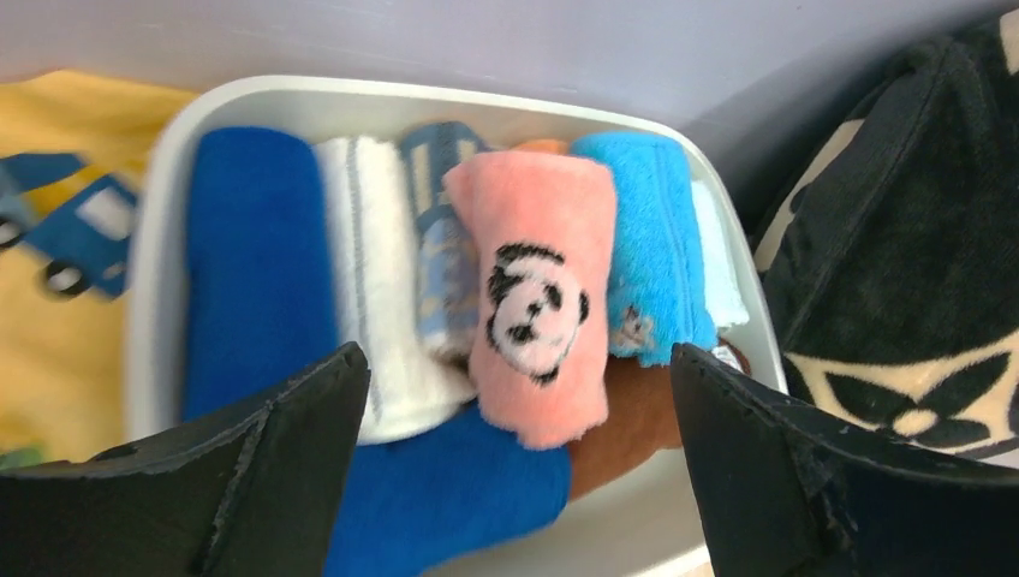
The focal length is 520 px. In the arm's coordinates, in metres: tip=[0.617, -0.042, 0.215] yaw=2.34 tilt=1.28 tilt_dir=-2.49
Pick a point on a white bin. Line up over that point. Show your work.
White bin: at (624, 531)
Spot straight below the gripper: (424, 416)
Error right in the image ≈ 0.130 m
Error up in the image ≈ -0.057 m
Image right, in the arm's axes = (cos(yaw), sin(yaw)) = (cos(2.34), sin(2.34)) = (-0.696, 0.718)
Image up, in the arm's axes = (-sin(yaw), cos(yaw)) = (-0.718, -0.696)
Move = error right · image right + error up · image up = 0.130 · (-0.696, 0.718) + (-0.057) · (-0.718, -0.696) = (-0.050, 0.133) m
New position = tip + move = (0.617, -0.042) + (-0.050, 0.133) = (0.567, 0.091) m
Distance to move = √((-0.050)² + 0.133²) = 0.142 m
Lined up to begin with (within 0.02 m)? 0.142 ≥ 0.02, so no
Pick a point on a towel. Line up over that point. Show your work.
Towel: at (418, 391)
Spot straight below the gripper: (424, 416)
Error right in the image ≈ -0.004 m
Error up in the image ≈ 0.011 m
Image right, in the arm's axes = (cos(yaw), sin(yaw)) = (cos(2.34), sin(2.34)) = (-0.696, 0.718)
Image up, in the arm's axes = (-sin(yaw), cos(yaw)) = (-0.718, -0.696)
Move = error right · image right + error up · image up = -0.004 · (-0.696, 0.718) + 0.011 · (-0.718, -0.696) = (-0.005, -0.011) m
New position = tip + move = (0.617, -0.042) + (-0.005, -0.011) = (0.612, -0.053) m
Distance to move = √((-0.005)² + (-0.011)²) = 0.012 m
Lined up to begin with (within 0.02 m)? 0.012 < 0.02, so yes
